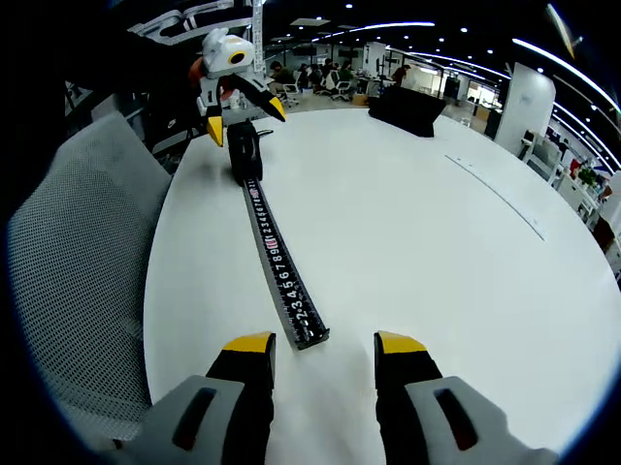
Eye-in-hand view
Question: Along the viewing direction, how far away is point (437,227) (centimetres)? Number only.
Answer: 22.6

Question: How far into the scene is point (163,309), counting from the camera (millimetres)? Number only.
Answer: 151

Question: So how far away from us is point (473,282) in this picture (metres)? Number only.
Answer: 0.170

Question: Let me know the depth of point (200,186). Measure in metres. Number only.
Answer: 0.296

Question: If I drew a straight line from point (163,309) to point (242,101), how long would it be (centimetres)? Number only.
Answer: 133.7

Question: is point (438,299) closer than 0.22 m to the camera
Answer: yes

